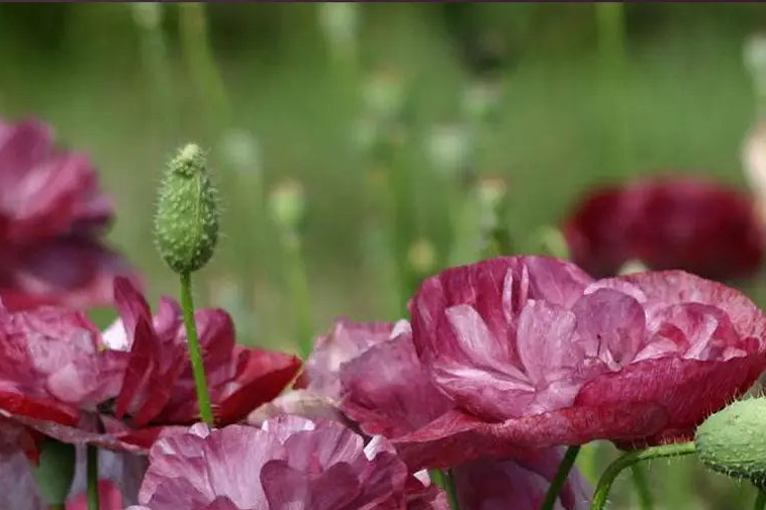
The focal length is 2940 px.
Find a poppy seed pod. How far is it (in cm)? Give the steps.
Position in the image: (187, 212)
Edge pixels: (185, 273), (189, 143)
Size in the image = √((189 - 185)² + (273 - 143)²) = 130 px
Real size ≈ 2.1 cm
Distance = focal length · real size / size in the image = 2940 · 2.1 / 130 = 47.5 cm
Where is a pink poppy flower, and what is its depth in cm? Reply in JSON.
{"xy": [92, 371], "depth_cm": 46.6}
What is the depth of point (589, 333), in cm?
44.2
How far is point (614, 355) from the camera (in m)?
0.444
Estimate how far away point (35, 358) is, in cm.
46.8
